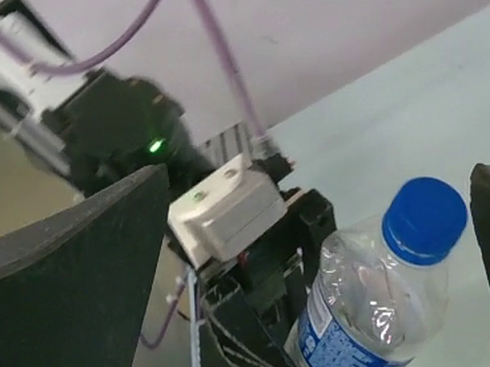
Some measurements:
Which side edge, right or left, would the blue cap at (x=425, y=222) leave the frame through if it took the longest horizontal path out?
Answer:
left
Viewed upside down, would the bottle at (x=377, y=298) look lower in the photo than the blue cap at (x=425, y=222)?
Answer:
no
